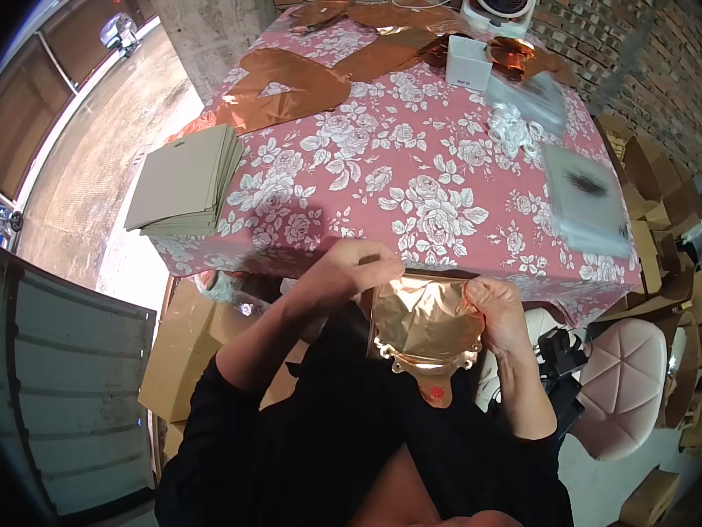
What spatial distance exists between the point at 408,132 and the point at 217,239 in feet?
1.180

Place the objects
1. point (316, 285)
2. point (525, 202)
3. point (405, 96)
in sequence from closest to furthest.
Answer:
point (316, 285) < point (525, 202) < point (405, 96)

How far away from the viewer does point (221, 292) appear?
0.712m

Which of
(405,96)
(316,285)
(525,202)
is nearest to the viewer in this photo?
(316,285)

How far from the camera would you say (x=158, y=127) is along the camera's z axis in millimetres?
2062

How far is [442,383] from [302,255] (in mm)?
254

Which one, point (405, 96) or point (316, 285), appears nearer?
point (316, 285)

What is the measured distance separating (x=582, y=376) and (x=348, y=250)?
2.744 ft

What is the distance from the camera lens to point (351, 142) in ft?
1.364

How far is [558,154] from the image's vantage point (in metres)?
0.392

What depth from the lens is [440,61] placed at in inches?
19.34

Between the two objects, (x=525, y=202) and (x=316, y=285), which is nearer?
(x=316, y=285)

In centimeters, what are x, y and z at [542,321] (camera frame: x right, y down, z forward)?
(53.3, 17.0, 60.6)

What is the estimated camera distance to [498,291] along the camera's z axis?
29.0cm

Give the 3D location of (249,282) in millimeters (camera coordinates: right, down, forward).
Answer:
(-266, 50, 670)

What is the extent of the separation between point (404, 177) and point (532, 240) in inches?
8.87

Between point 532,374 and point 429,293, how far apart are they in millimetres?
187

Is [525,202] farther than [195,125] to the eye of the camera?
No

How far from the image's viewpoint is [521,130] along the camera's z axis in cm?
38.6

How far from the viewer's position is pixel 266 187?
396 millimetres

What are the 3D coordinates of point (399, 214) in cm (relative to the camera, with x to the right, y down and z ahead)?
(6.8, -6.8, 37.3)

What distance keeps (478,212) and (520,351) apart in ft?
0.689

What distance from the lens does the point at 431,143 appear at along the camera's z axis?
0.407 metres
